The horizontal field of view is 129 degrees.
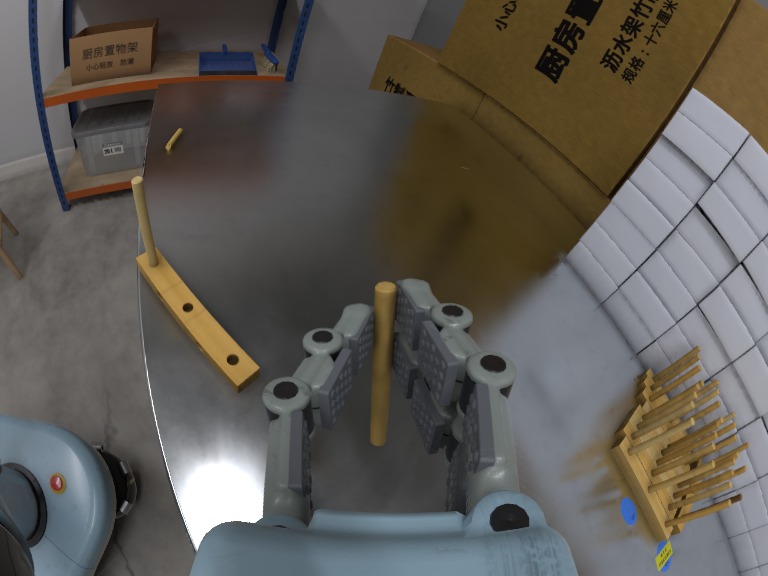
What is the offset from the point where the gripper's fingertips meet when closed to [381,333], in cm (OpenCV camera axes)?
(-0.1, 0.0, -0.1)

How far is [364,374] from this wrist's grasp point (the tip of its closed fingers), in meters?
0.146

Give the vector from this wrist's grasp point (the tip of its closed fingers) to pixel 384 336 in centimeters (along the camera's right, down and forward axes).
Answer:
(0.0, 0.2, 0.0)

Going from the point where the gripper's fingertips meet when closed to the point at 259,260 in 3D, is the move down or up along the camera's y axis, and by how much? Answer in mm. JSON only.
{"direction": "up", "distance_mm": 46}

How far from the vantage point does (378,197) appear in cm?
45.0

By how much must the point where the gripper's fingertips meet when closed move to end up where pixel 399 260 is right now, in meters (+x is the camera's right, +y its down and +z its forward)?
(0.017, -0.050, 0.238)

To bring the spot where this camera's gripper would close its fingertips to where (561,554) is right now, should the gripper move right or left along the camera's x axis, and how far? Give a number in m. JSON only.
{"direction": "right", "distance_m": 0.030}

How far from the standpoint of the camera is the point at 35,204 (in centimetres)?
99.4

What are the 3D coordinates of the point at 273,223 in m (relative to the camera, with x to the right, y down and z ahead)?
(-0.121, -0.071, 0.355)

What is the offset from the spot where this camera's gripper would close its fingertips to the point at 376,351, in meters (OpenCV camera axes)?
(-0.003, 0.009, 0.005)

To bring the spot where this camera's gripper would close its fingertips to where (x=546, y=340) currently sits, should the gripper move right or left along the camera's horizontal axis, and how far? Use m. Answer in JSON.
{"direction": "right", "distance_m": 0.200}

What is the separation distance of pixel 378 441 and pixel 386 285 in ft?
0.311

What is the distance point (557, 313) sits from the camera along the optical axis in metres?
0.425

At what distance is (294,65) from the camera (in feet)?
3.816

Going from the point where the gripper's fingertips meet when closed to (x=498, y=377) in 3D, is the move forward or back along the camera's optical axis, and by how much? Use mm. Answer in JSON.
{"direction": "back", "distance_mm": 58}

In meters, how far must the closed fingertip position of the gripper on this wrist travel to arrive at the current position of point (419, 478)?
0.160

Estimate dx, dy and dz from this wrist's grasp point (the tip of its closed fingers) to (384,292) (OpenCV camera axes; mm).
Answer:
(0, -17, -9)

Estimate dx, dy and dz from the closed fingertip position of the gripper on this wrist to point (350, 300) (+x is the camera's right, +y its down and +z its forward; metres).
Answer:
(-0.032, -0.007, 0.180)
